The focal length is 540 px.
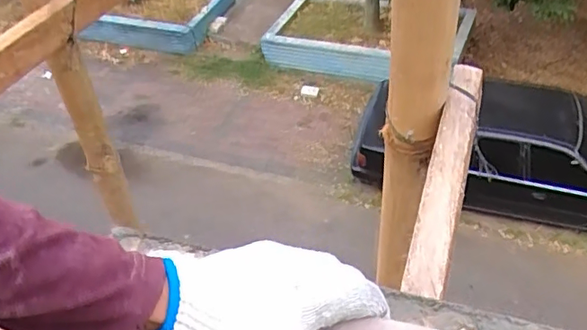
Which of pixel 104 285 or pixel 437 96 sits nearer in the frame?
pixel 104 285

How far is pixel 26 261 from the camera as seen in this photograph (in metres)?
0.294

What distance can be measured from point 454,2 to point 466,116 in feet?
0.422

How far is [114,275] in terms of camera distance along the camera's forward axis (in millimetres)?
310

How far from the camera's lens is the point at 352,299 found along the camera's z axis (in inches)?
13.95

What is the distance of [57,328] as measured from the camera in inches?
12.58

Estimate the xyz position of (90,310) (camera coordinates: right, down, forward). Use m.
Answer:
(-0.114, 0.082, 0.303)

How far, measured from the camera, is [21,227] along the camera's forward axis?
0.308 metres

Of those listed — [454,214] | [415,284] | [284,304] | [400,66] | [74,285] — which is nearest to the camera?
[74,285]

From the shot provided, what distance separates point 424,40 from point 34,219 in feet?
1.288

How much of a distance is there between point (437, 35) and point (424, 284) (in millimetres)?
248

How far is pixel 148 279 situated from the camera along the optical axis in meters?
0.317

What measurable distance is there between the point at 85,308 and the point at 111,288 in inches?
0.67

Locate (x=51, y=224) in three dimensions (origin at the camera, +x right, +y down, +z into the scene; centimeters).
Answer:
(-14.1, 3.5, 31.6)

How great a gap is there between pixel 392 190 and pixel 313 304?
40.0 centimetres

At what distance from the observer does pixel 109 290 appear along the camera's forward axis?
0.305 metres

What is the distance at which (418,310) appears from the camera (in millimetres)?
433

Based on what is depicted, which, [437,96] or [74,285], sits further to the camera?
[437,96]

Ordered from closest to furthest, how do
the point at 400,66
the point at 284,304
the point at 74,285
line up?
the point at 74,285, the point at 284,304, the point at 400,66

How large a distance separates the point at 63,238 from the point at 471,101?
1.548 feet

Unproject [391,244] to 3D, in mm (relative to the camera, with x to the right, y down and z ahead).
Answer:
(140, 113, 775)

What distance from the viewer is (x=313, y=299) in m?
0.347

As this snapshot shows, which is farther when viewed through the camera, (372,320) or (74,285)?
(372,320)
